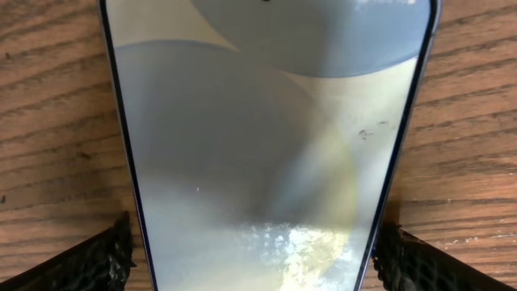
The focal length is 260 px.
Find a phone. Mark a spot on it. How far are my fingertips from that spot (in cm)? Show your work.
Where the fingertips would meet: pixel (256, 238), depth ≈ 9.5 cm
Phone: pixel (266, 85), depth ≈ 6.9 cm
Forward = object depth − fingertip depth = 6.9 − 9.5 = -2.6 cm
Right of the fingertips ≈ 0.3 cm
Down from the fingertips ≈ -5.0 cm
Straight-line distance = √(forward² + right² + down²) = √((-2.6)² + 0.3² + (-5.0)²) = 5.6 cm
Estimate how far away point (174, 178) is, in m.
0.080
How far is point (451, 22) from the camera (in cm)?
6.6
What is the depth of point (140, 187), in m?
0.082
